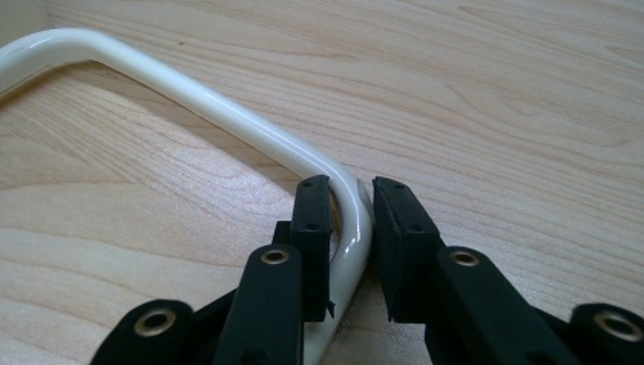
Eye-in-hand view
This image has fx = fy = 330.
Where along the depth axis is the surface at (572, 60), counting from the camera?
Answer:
About 6.4 inches
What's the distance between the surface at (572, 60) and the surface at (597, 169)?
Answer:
About 2.6 inches
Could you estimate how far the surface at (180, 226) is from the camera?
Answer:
About 4.4 inches
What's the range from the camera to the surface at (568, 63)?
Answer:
About 6.3 inches
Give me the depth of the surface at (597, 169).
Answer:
About 5.1 inches
